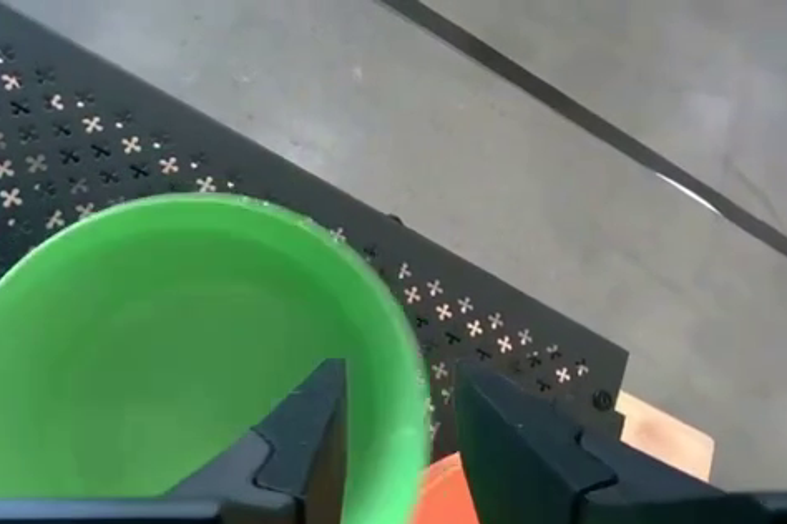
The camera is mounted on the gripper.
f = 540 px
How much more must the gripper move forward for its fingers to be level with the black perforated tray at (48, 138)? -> approx. 113 millimeters
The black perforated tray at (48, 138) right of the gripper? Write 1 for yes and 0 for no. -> 0
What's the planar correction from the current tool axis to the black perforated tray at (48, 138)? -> left by 128 millimeters; up by 40 millimeters
